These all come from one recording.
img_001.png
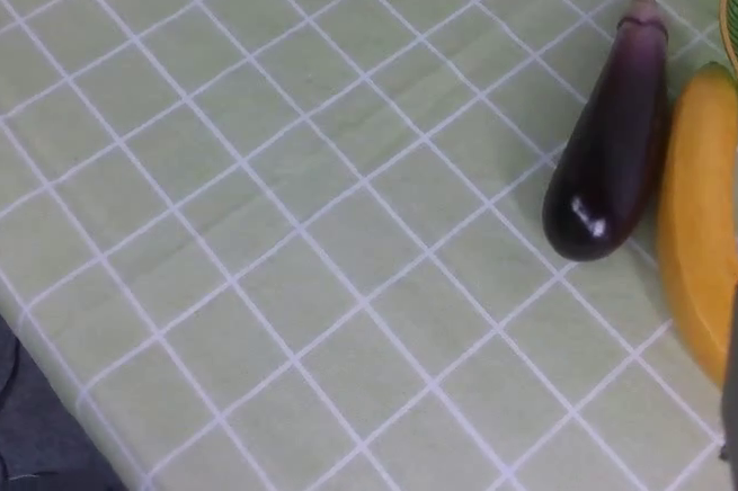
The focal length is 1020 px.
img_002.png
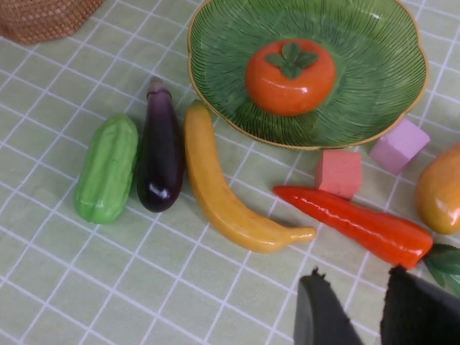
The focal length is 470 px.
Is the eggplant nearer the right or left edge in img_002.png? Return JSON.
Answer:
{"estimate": "left"}
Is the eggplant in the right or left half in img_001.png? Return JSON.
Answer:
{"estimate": "right"}
